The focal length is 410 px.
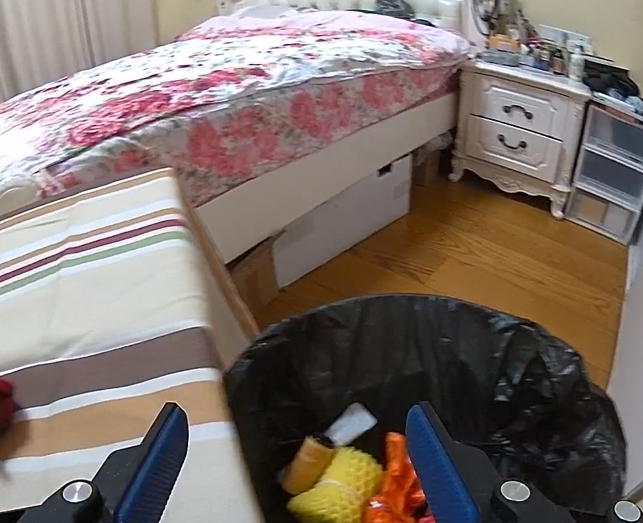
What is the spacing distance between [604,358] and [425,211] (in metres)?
0.862

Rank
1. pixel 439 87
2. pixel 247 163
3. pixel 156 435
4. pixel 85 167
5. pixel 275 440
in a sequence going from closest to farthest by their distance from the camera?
pixel 156 435
pixel 275 440
pixel 85 167
pixel 247 163
pixel 439 87

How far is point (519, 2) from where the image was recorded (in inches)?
58.86

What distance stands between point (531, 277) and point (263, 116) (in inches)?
38.15

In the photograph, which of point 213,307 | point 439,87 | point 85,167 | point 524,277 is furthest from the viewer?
point 439,87

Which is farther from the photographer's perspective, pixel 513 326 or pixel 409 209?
pixel 409 209

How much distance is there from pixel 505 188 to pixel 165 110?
4.662 feet

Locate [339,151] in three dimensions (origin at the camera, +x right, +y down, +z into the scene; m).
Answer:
(0.050, -0.301, 1.100)

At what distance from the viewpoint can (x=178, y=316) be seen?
0.703ft

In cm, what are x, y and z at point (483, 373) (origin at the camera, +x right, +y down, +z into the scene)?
(12.9, 8.5, 30.0)

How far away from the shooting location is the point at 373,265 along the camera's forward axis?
1.295m

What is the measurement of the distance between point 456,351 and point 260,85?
2.374 feet

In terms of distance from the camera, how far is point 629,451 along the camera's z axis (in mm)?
478

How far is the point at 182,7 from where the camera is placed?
2.769 meters

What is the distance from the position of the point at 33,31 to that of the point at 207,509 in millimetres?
3083

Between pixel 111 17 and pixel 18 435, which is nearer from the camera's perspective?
pixel 18 435

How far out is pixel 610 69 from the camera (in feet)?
4.005

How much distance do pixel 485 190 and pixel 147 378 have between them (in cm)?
177.7

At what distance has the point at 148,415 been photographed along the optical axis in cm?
16.3

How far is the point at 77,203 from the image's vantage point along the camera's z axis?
1.161 feet

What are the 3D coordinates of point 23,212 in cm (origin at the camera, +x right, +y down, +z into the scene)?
(-32.2, -6.3, 36.1)

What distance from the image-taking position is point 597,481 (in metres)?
0.185

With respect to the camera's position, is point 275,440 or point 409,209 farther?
point 409,209
